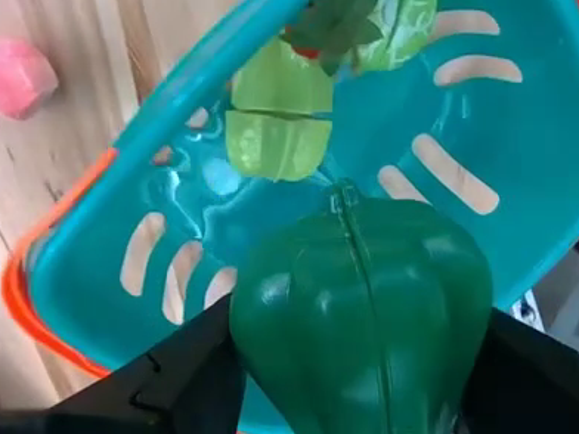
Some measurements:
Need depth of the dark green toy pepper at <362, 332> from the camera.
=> About 70 millimeters
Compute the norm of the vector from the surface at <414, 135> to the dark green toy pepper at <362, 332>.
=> About 221 millimeters
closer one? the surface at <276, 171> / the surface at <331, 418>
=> The surface at <331, 418>
